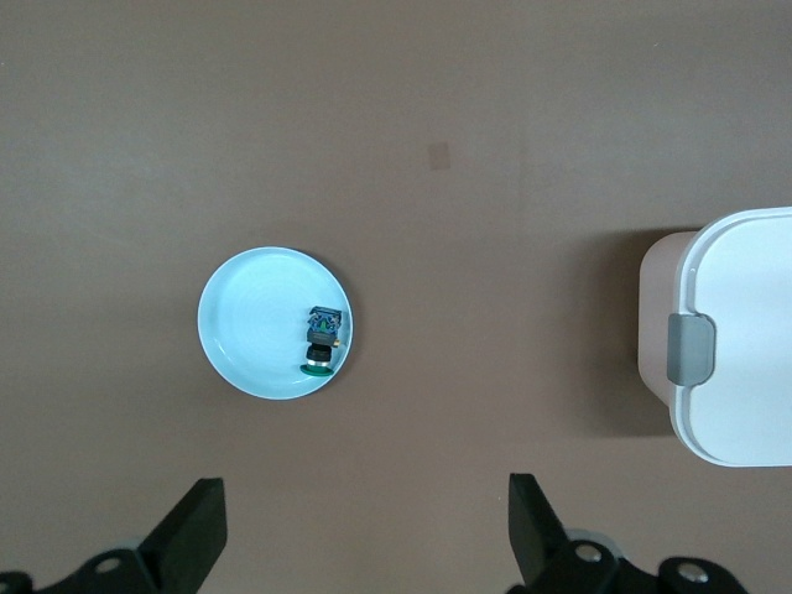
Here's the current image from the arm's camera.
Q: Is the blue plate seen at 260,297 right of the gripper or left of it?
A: Left
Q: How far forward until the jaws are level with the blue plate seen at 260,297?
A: 41.5 centimetres
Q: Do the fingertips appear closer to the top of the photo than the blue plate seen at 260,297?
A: No
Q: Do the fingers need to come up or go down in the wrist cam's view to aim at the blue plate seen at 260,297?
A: Up
